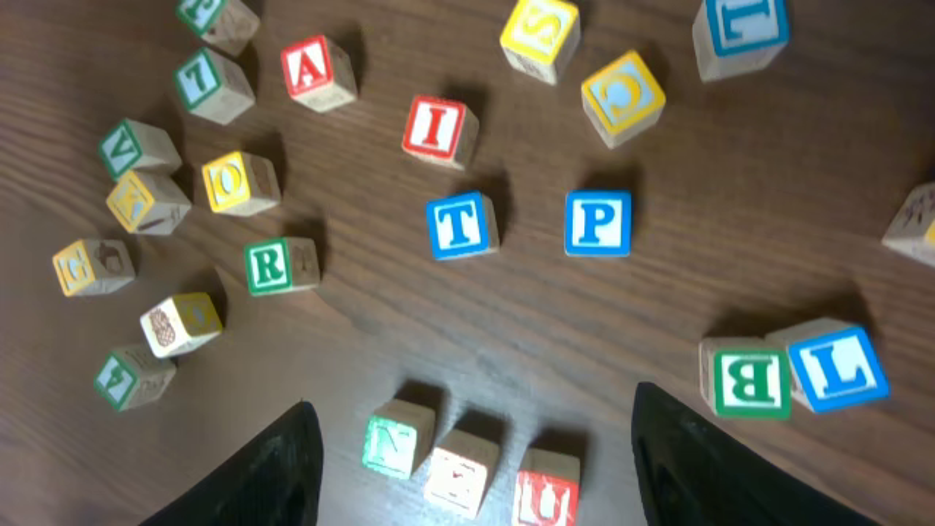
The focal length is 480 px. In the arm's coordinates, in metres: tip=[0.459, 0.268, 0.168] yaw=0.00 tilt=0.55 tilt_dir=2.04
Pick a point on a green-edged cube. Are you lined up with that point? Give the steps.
Green-edged cube: pixel (281, 257)
Where the gripper would land: (546, 341)
Gap right in the picture: about -0.147 m
Gap up in the picture: about 0.045 m
Picture right, in the arm's axes = (cos(yaw), sin(yaw)) = (cos(0.00), sin(0.00)) = (1.000, 0.000)
Picture up, in the arm's axes = (-sin(yaw), cos(yaw)) = (0.000, 1.000)
Move = gap right * picture right + gap up * picture up = -0.147 * (1.000, 0.000) + 0.045 * (0.000, 1.000) = (-0.147, 0.045) m
Target = tip + move = (0.459, 0.268) + (-0.147, 0.045) = (0.312, 0.313) m
Distance to move = sqrt((-0.147)^2 + 0.045^2) = 0.154 m
Lined up (within 0.02 m)? 0.154 >= 0.02, so no
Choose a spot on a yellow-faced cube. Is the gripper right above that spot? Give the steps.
Yellow-faced cube: pixel (241, 184)
Where the gripper would land: (546, 341)
Gap right in the picture: about -0.174 m
Gap up in the picture: about 0.088 m
Picture right, in the arm's axes = (cos(yaw), sin(yaw)) = (cos(0.00), sin(0.00)) = (1.000, 0.000)
Picture up, in the arm's axes = (-sin(yaw), cos(yaw)) = (0.000, 1.000)
Move = gap right * picture right + gap up * picture up = -0.174 * (1.000, 0.000) + 0.088 * (0.000, 1.000) = (-0.174, 0.088) m
Target = tip + move = (0.459, 0.268) + (-0.174, 0.088) = (0.285, 0.356) m
Distance to move = sqrt((-0.174)^2 + 0.088^2) = 0.195 m
Lined up (within 0.02 m)? 0.195 >= 0.02, so no
